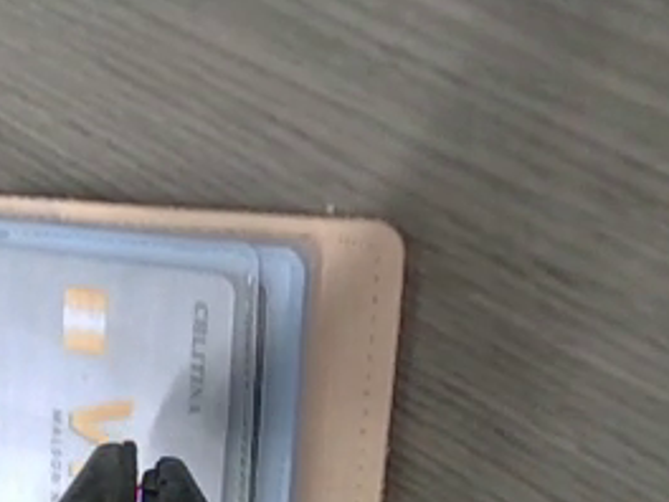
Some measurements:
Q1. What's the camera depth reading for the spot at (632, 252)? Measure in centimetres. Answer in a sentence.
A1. In this image, the depth of the spot at (632, 252) is roughly 14.7 centimetres.

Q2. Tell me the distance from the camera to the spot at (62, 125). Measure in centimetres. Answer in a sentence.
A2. The range from the camera to the spot at (62, 125) is 17.1 centimetres.

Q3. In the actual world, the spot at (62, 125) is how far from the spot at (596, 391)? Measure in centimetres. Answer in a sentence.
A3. The spot at (596, 391) lies at a distance from the spot at (62, 125) of about 9.7 centimetres.

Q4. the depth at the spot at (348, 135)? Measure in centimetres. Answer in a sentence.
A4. From where the picture was taken, the spot at (348, 135) is about 15.7 centimetres away.

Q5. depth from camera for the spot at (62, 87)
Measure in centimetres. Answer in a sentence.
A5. The distance from the camera to the spot at (62, 87) is 17.1 centimetres.

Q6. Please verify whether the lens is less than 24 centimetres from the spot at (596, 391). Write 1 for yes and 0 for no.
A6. 1

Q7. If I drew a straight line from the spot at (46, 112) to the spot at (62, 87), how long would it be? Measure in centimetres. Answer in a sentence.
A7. The spot at (46, 112) and the spot at (62, 87) are 0.5 centimetres apart.

